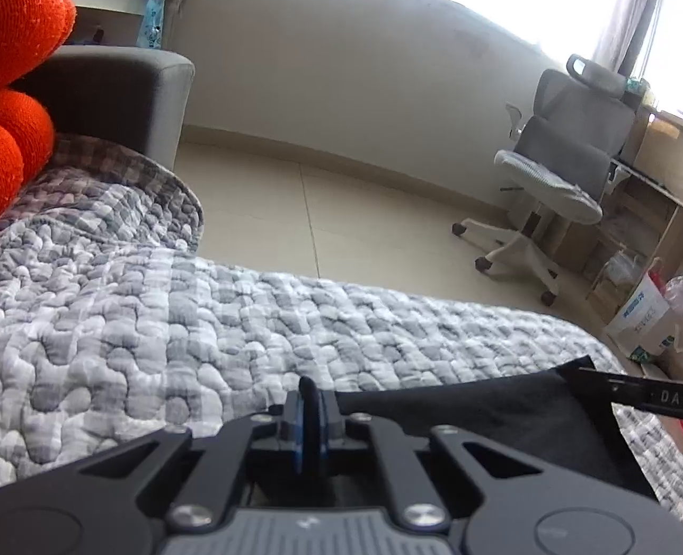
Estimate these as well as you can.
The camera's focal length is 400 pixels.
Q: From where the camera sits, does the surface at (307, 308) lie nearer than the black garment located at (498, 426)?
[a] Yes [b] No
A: [b] No
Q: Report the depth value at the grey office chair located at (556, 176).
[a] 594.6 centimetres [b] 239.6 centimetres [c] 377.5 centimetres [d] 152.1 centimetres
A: [d] 152.1 centimetres
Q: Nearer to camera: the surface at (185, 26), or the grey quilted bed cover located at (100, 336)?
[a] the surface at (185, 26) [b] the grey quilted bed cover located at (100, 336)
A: [b] the grey quilted bed cover located at (100, 336)
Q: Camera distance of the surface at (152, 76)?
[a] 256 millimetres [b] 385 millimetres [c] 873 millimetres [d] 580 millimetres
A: [b] 385 millimetres
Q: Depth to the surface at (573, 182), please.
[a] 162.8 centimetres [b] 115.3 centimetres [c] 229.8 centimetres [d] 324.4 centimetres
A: [a] 162.8 centimetres
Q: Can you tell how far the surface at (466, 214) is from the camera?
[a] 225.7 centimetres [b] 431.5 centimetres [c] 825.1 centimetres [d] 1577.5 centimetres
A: [a] 225.7 centimetres
